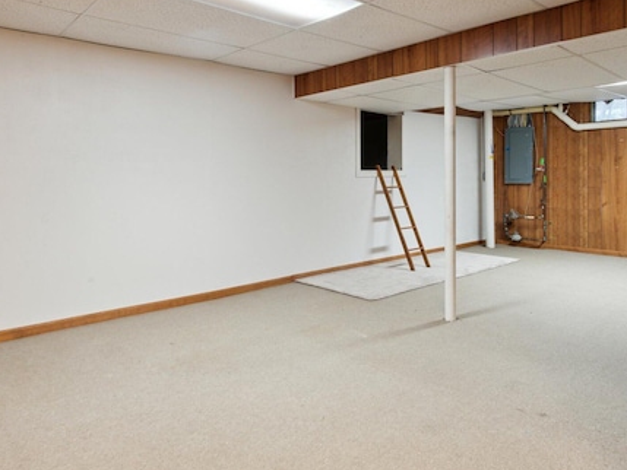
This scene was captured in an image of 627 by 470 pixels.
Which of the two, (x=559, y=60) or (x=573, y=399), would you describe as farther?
(x=559, y=60)

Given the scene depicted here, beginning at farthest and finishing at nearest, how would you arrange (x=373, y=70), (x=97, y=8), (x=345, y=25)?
(x=373, y=70), (x=345, y=25), (x=97, y=8)

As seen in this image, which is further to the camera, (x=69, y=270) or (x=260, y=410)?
(x=69, y=270)

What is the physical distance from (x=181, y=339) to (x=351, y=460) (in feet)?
5.92

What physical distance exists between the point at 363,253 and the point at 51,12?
437cm

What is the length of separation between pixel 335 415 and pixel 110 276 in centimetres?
242

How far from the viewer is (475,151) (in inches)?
311

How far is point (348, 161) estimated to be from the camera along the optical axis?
581 cm

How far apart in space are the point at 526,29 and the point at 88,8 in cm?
298

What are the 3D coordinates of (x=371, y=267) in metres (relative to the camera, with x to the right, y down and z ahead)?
(0.74, 0.41, 6.00)

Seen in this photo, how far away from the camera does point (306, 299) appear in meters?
4.51

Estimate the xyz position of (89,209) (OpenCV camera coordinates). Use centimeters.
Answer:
(-186, -21, 369)

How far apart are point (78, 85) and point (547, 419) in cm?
389

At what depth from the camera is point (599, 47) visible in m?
3.38

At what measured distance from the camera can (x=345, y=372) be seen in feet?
9.40

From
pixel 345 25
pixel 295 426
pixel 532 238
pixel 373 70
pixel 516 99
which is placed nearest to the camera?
pixel 295 426

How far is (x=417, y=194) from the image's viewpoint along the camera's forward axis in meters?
6.84

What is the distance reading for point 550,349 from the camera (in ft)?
10.7

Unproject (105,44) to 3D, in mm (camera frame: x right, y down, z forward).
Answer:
(-1733, -1591, 3621)

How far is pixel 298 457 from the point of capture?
201 centimetres

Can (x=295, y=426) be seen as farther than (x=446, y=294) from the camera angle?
No

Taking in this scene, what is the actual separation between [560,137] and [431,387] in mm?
5889

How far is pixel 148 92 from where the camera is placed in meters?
3.93
